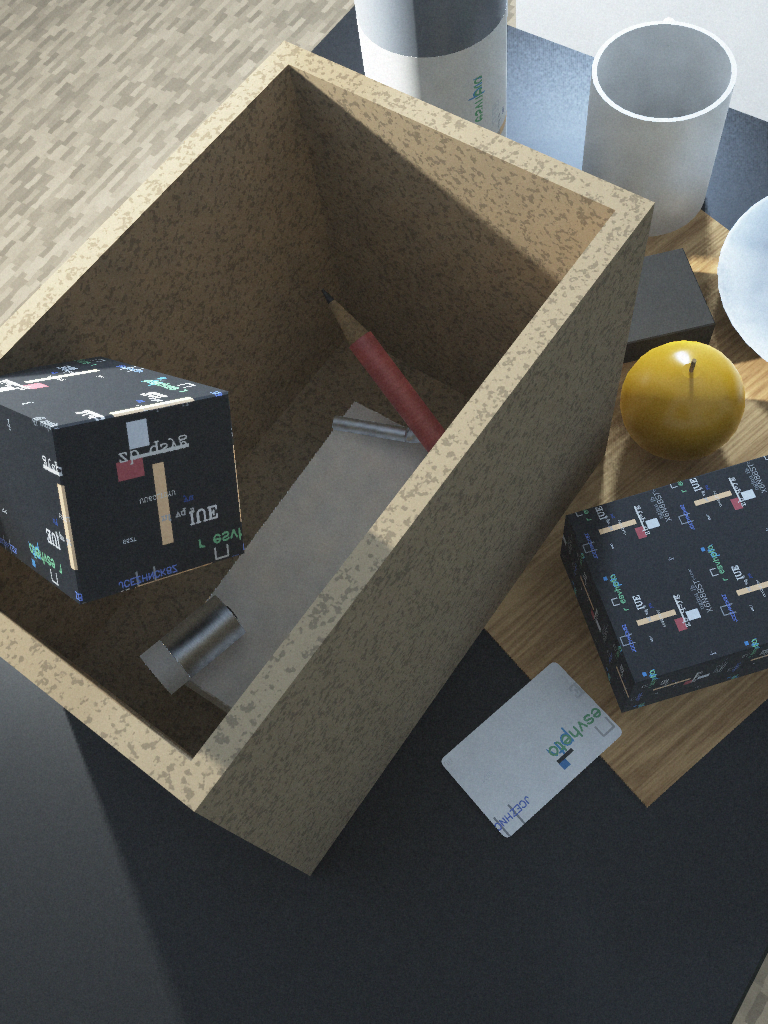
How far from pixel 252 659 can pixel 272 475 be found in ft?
0.462

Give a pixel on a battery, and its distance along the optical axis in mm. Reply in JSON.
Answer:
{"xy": [193, 644], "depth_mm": 507}

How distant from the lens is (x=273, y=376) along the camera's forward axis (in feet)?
2.002

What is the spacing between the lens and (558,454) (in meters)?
0.503

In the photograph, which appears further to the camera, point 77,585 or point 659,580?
point 659,580

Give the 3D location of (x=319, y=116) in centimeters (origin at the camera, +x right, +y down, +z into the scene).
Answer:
(-3.2, -19.5, 48.9)

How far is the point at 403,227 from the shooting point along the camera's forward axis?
523 millimetres

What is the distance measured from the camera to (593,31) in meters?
1.041

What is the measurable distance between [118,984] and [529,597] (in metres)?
0.302

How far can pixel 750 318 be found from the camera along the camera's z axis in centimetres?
62.5

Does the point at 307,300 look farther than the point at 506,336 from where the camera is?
Yes

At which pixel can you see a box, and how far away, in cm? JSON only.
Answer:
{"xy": [115, 475], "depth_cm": 34.6}

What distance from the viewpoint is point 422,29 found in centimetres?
54.2

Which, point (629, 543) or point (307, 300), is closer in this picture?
point (629, 543)

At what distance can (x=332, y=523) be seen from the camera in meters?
0.557

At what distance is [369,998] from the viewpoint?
497 millimetres

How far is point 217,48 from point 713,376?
1.730 meters

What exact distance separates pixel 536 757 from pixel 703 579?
0.428ft

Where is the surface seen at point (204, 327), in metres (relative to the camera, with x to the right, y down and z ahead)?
(-0.095, -0.098, 0.523)
